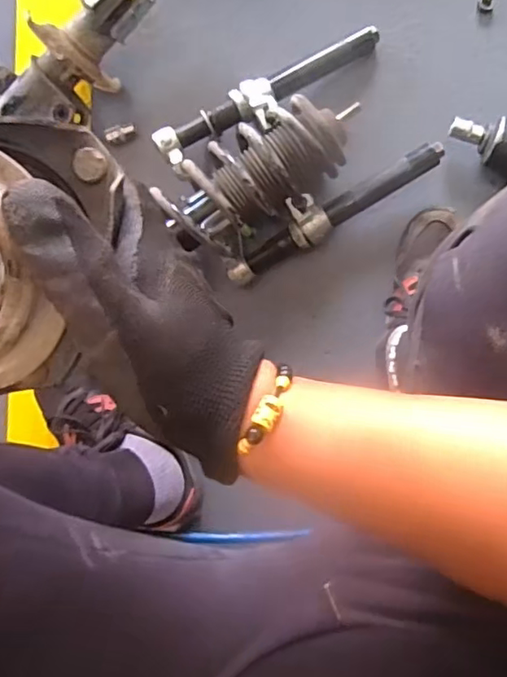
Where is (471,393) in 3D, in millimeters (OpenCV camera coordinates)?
(122, 29, 313)

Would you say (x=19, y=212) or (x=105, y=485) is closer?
(x=19, y=212)

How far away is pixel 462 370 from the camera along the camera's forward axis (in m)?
0.315

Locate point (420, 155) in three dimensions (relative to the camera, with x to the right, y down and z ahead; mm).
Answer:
(206, -226, 679)

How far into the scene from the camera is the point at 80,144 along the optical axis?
0.255 meters

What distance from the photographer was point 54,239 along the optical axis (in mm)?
206

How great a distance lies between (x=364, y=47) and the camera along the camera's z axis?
2.342ft

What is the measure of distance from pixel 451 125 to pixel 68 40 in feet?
1.564

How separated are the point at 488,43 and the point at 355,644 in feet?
2.330

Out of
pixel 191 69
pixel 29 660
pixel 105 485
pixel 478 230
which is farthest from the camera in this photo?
pixel 191 69

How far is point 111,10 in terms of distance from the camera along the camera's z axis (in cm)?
68.4

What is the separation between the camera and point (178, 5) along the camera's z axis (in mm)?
726

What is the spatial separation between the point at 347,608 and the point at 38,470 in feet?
0.948

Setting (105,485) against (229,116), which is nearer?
(105,485)

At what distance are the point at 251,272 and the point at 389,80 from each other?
31.1 cm

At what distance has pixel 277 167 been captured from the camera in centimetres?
64.0

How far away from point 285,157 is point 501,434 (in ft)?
1.686

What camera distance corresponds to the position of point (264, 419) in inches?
9.38

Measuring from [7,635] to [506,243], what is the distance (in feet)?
1.266

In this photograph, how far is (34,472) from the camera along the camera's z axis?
514 mm

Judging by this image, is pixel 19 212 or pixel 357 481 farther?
pixel 357 481

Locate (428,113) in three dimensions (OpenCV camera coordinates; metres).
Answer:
(0.229, -0.293, 0.717)

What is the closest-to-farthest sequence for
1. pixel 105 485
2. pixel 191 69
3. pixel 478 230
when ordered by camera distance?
pixel 478 230 → pixel 105 485 → pixel 191 69
